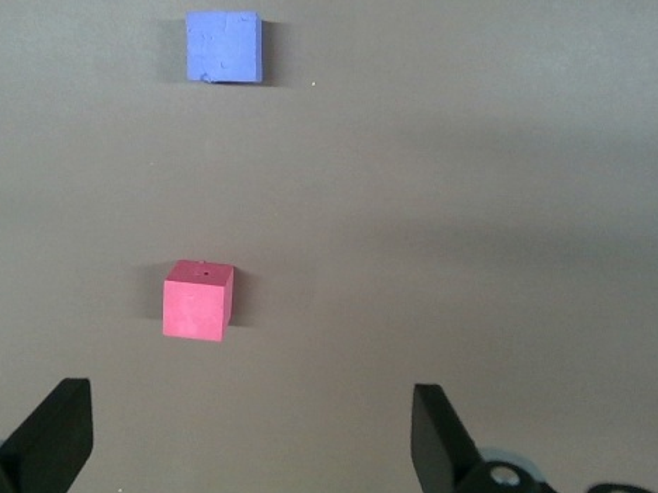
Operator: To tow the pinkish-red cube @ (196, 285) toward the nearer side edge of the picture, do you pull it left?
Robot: yes
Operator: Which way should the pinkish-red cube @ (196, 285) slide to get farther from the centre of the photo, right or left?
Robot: left
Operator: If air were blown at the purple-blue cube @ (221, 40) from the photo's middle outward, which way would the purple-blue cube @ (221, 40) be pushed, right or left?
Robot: left
